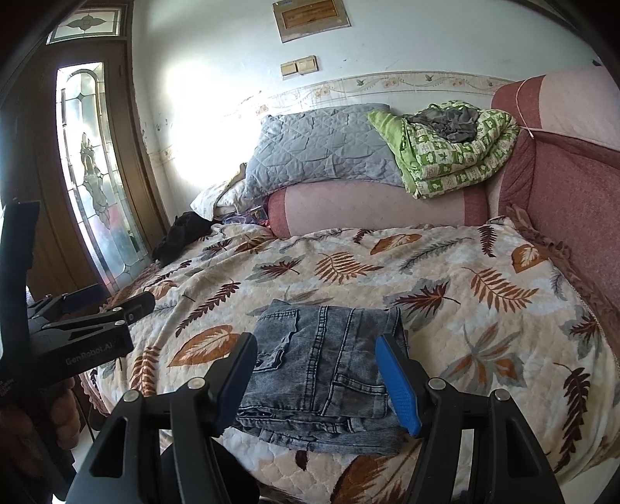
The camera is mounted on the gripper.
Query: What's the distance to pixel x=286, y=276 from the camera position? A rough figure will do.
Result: roughly 59 centimeters
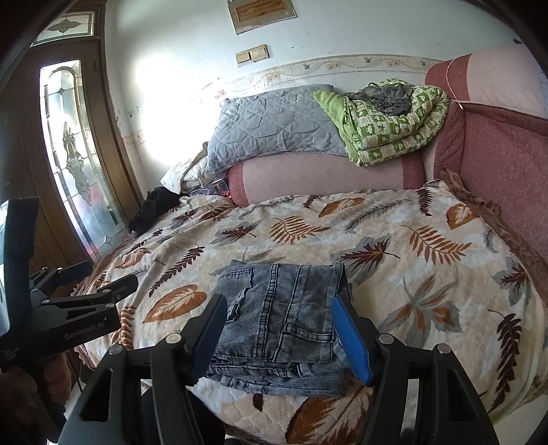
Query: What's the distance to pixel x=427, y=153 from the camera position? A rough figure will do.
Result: roughly 59 centimeters
